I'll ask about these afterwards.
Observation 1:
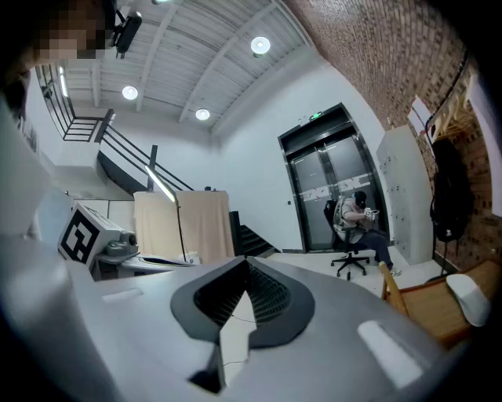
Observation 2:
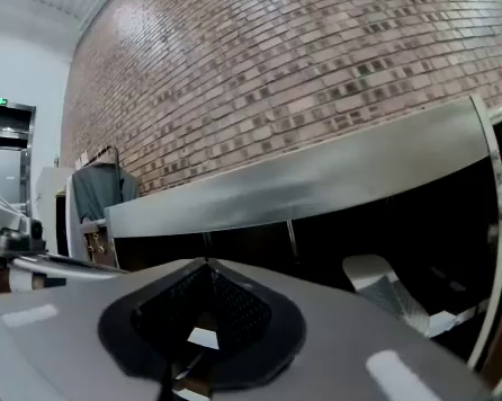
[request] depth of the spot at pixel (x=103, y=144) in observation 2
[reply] Estimated at 113 cm.
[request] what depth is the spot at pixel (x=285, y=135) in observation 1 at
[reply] That's 289 cm.
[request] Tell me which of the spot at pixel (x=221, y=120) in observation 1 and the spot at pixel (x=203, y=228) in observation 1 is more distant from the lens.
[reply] The spot at pixel (x=221, y=120) in observation 1 is further away.
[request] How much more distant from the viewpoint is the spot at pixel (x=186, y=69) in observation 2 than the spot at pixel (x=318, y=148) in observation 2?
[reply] 60 cm behind.
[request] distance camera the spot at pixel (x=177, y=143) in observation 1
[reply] Approximately 378 cm.
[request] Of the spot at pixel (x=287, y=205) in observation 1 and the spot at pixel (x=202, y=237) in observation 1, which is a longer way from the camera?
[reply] I'd go with the spot at pixel (x=287, y=205) in observation 1.
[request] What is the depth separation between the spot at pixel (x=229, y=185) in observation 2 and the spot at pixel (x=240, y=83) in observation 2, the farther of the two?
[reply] Depth difference is 49 cm.
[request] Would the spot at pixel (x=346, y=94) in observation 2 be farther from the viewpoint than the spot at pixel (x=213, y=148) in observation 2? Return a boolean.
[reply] False
